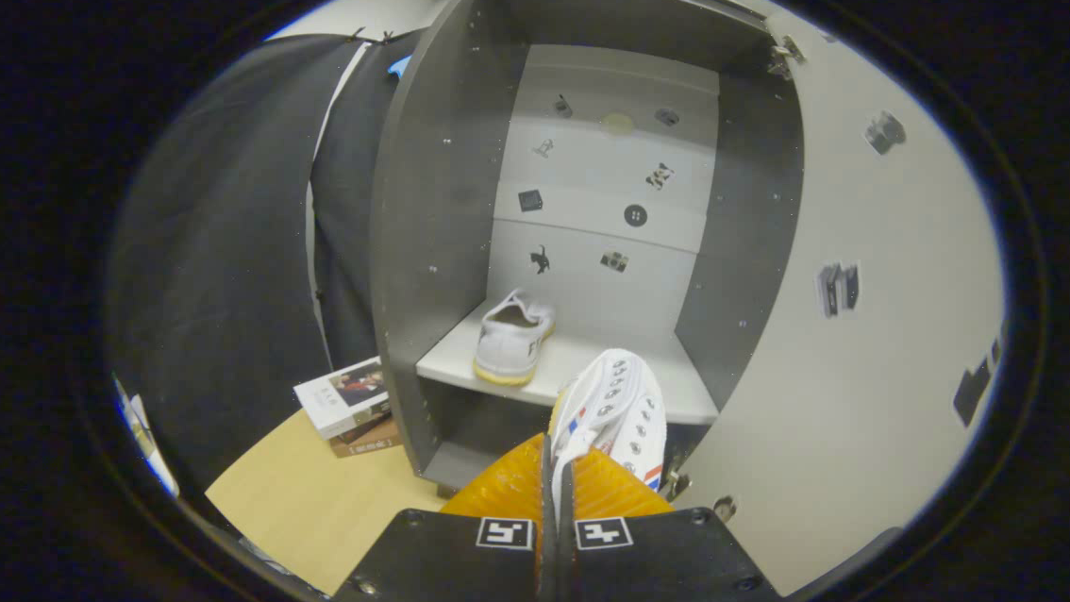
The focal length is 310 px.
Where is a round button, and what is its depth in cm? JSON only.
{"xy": [635, 211], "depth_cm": 46.1}
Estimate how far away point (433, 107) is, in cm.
22.4
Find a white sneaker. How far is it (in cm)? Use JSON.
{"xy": [517, 323], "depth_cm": 32.1}
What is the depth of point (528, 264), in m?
0.521
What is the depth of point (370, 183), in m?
0.678
